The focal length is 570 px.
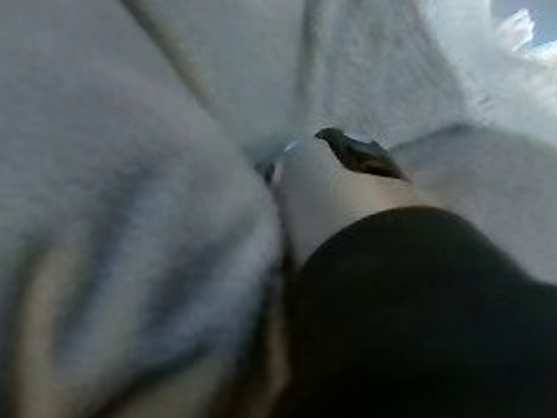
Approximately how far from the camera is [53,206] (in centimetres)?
6.6

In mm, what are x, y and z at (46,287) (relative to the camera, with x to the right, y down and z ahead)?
(-28, 9, 65)

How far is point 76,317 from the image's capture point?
66 millimetres

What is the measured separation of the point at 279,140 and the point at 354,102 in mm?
14

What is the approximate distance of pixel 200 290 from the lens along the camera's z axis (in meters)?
0.070

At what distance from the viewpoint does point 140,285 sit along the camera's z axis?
68 mm

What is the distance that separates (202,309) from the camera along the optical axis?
2.75 inches

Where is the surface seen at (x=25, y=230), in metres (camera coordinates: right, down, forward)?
(-0.030, 0.003, 0.065)

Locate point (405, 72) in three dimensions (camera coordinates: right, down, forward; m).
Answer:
(0.020, -0.022, 0.102)

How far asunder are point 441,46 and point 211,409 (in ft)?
0.228

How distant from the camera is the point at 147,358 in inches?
2.70

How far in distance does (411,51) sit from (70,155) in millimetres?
60

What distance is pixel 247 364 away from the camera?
2.79 inches

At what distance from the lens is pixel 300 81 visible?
10.0 centimetres

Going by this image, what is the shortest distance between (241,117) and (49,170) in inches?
1.45

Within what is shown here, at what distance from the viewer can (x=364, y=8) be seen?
10.2 centimetres
